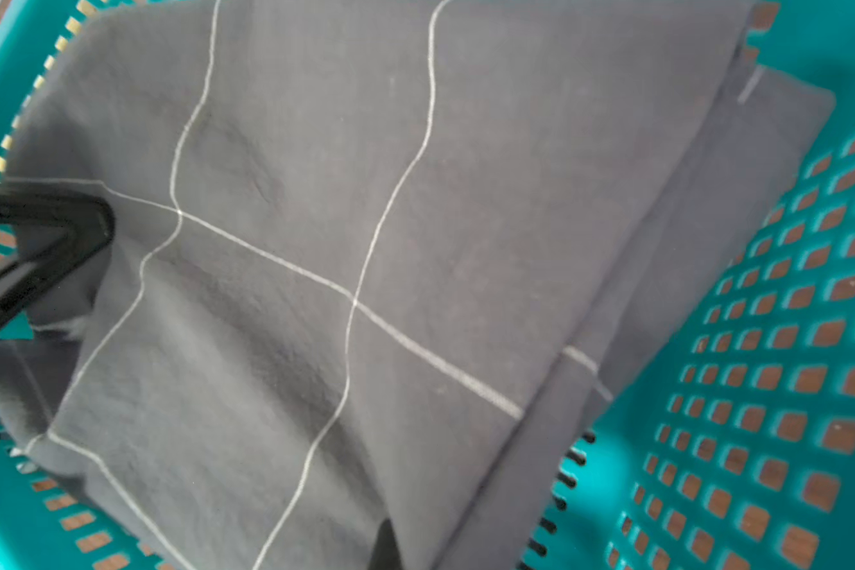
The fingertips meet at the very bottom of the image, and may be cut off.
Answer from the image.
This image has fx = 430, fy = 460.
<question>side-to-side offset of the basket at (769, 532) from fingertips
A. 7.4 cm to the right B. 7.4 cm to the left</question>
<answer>A</answer>
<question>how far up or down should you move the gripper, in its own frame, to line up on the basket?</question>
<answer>1.1 cm up</answer>
